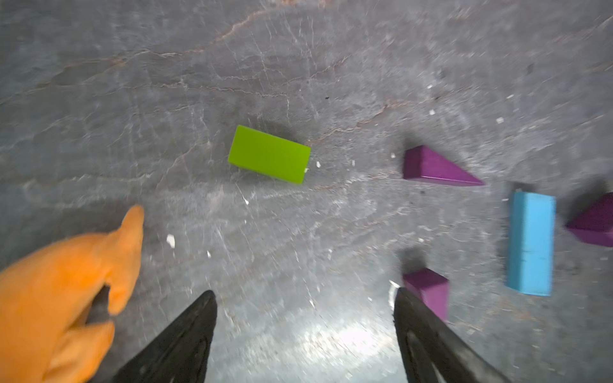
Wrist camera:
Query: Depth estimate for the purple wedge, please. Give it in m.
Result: 0.167
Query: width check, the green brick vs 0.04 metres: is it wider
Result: No
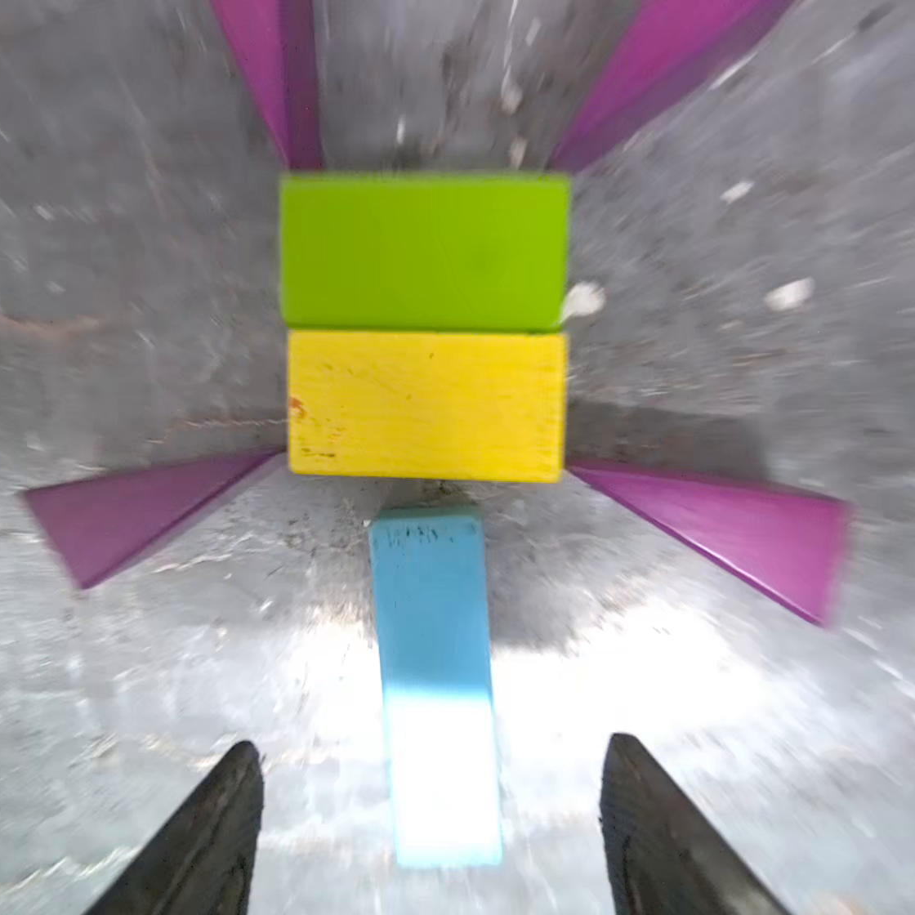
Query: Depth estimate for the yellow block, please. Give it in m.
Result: 0.118
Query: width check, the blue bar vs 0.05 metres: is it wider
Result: No
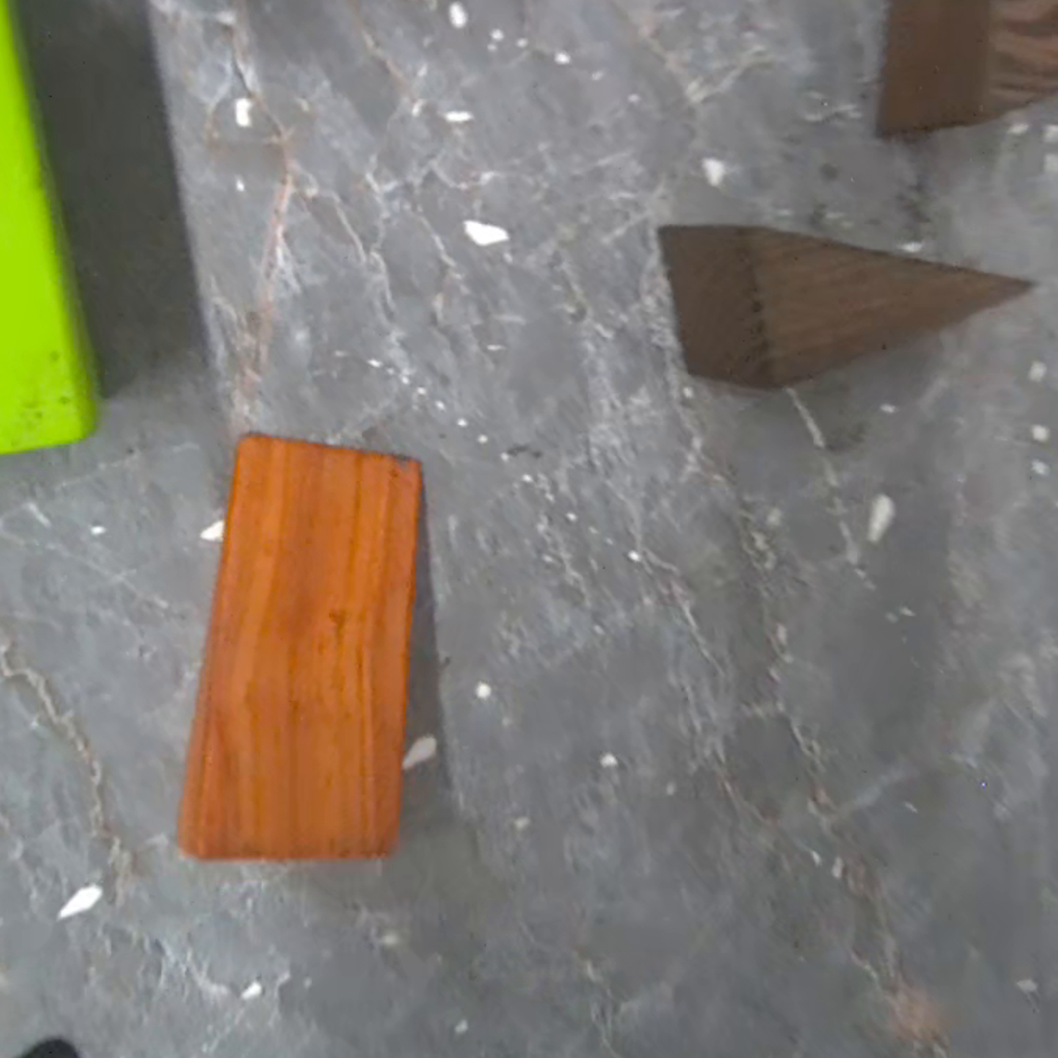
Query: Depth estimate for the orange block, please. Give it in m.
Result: 0.158
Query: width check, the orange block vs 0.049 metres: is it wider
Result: No
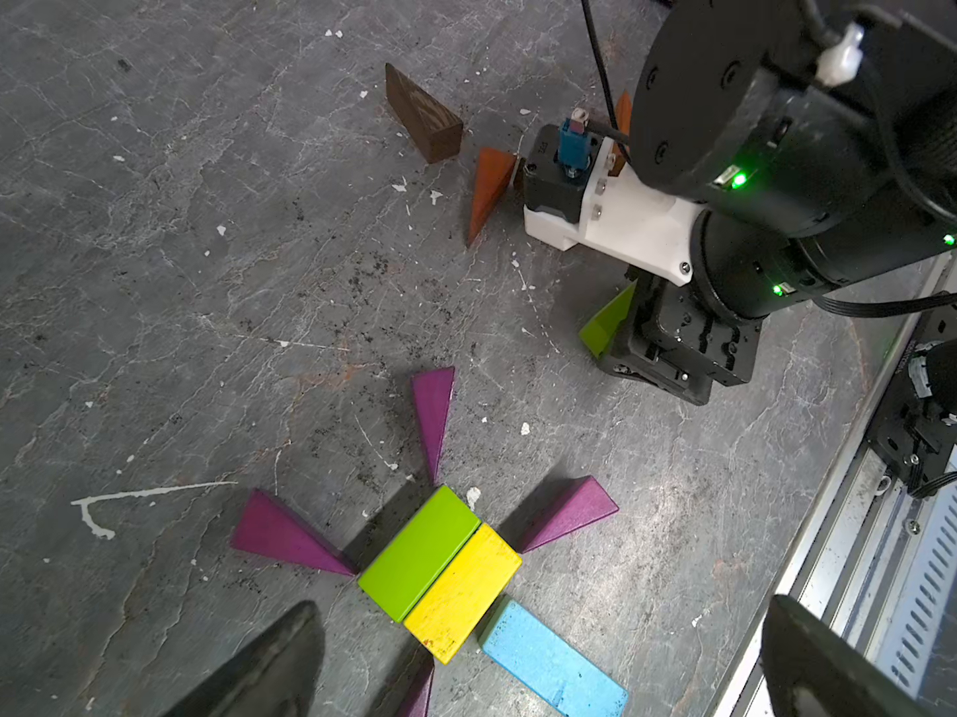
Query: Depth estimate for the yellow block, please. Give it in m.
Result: 0.226
